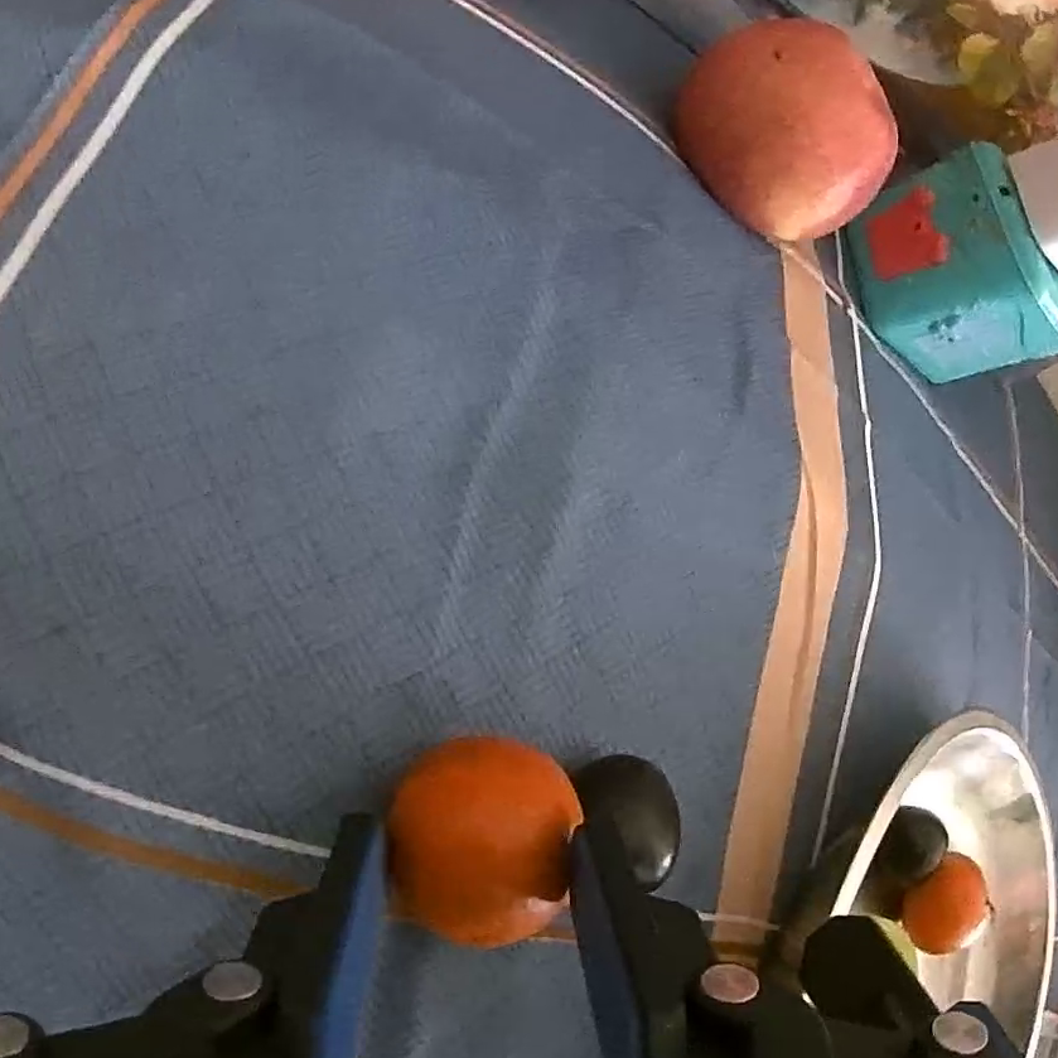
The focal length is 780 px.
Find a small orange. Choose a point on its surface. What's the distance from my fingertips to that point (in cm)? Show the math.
Where the fingertips would meet: pixel (466, 831), depth ≈ 13.1 cm
Small orange: pixel (481, 816), depth ≈ 11.7 cm
Ahead = object depth - fingertip depth = 11.7 - 13.1 = -1.4 cm
Right of the fingertips ≈ 0.2 cm
Down from the fingertips ≈ -0.6 cm
Total distance = √(ahead² + right² + down²) = √((-1.4)² + 0.2² + (-0.6)²) = 1.5 cm
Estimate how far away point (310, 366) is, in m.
0.136
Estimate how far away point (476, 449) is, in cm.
15.2
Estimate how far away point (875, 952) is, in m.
0.099
